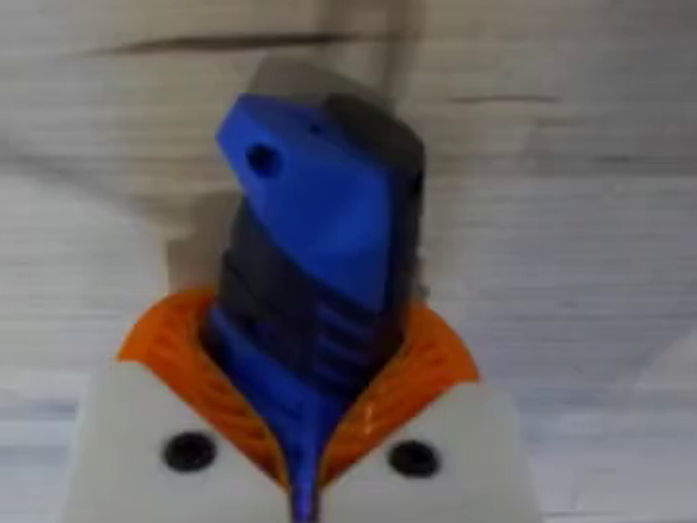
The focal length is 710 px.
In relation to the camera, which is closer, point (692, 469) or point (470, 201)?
point (470, 201)

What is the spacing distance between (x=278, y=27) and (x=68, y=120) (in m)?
0.056

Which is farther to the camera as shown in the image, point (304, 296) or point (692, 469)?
point (692, 469)

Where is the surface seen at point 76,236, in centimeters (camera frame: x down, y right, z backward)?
(-0.7, -7.3, -18.5)

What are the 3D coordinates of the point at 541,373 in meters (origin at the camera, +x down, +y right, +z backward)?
(0.035, 0.059, -0.225)

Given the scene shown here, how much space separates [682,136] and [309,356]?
0.107 meters

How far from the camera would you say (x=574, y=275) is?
205 mm

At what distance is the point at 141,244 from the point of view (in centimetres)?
18.7

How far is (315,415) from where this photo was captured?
0.609 ft

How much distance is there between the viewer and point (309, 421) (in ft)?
0.610

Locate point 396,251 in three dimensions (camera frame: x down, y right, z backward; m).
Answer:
(-0.002, 0.012, -0.178)

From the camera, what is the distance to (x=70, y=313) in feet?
0.652

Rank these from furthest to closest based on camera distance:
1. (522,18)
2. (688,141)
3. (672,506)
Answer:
(672,506)
(688,141)
(522,18)

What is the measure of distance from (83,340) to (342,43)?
0.376 feet

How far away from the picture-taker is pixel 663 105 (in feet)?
0.585

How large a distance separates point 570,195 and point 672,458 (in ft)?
0.387

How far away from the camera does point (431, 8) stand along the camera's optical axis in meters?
0.160

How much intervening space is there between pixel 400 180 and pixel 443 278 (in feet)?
0.135

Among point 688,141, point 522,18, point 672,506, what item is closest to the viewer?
point 522,18

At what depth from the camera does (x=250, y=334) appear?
0.183m

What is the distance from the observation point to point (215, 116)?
169 mm

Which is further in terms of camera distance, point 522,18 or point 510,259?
point 510,259
